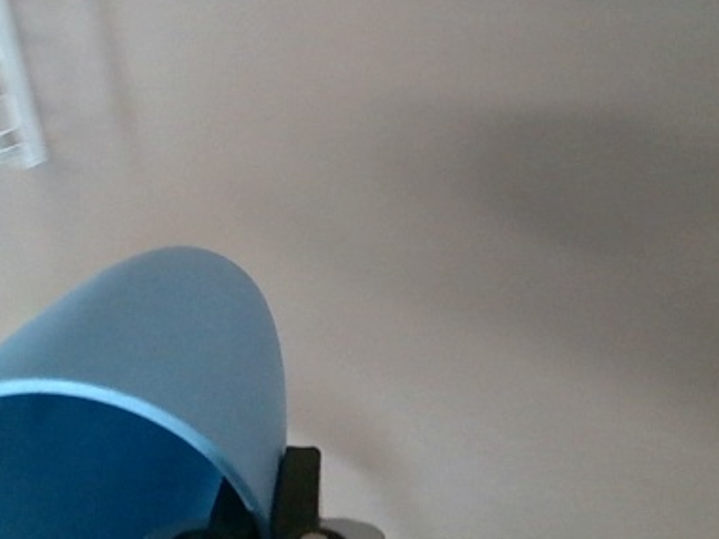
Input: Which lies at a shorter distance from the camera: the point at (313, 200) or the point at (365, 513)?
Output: point at (313, 200)
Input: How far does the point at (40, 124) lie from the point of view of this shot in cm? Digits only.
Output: 91
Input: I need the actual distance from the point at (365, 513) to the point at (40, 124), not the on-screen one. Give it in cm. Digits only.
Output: 62
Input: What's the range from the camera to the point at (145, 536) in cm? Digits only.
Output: 19
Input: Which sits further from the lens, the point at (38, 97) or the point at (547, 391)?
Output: point at (38, 97)
